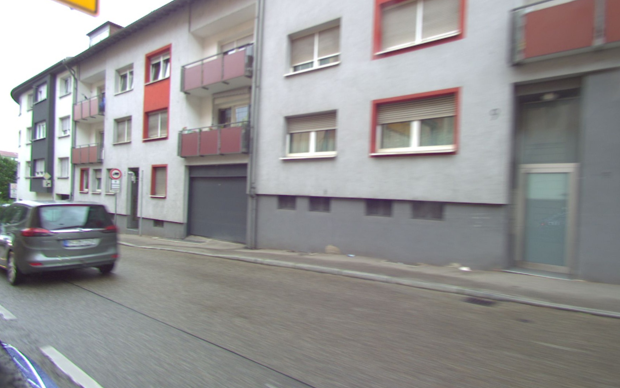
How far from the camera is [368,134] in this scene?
390 inches

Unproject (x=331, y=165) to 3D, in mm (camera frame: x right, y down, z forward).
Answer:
(665, -838, 10723)

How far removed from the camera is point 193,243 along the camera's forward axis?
14895 millimetres

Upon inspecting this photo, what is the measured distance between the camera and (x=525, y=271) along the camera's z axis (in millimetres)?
8039

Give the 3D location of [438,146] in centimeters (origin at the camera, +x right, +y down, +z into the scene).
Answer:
(325, -118, 891)

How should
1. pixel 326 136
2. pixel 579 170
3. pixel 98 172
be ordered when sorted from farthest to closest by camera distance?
pixel 98 172 → pixel 326 136 → pixel 579 170

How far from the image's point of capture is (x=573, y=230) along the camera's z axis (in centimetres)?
755

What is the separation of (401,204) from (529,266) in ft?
10.6

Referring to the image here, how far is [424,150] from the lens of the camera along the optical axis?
30.1ft

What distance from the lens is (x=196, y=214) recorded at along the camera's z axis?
1562 cm

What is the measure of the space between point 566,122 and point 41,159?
32.5 meters

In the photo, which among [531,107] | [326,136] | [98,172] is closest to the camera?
[531,107]

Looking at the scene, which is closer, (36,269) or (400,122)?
(36,269)

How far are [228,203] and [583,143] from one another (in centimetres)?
1150

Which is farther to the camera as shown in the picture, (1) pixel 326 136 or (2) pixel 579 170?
(1) pixel 326 136

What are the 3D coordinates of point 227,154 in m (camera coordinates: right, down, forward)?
(-3.20, -1.48, 13.77)

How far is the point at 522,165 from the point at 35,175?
33.6m

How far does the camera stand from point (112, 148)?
20.4m

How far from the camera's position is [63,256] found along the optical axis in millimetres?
6246

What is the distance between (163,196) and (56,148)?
15.0 meters

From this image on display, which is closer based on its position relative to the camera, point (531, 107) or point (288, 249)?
point (531, 107)

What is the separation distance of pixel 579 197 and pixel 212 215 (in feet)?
40.7

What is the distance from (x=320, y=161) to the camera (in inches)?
433
